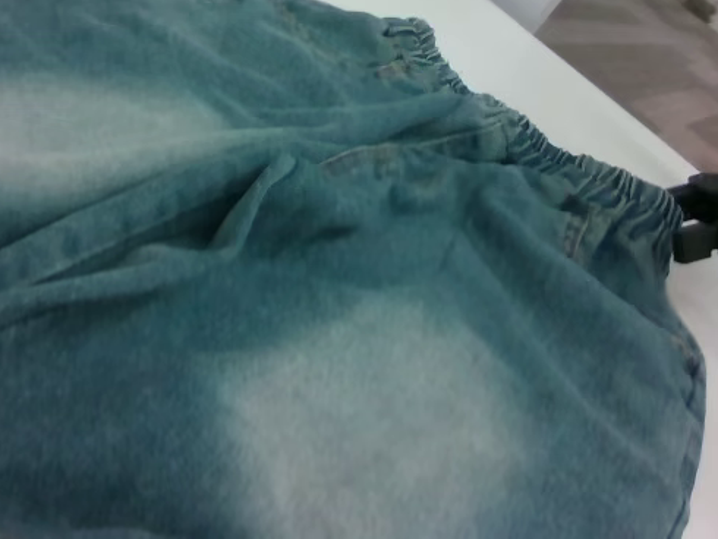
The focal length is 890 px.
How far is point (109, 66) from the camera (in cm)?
38.9
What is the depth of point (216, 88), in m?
0.42
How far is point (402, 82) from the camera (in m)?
0.55
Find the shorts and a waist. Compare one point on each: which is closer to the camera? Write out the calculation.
Shorts: pixel (229, 277), depth ~ 31.3 cm
Waist: pixel (522, 136), depth ~ 54.2 cm
Compare the depths: 31.3 < 54.2
Closer: shorts
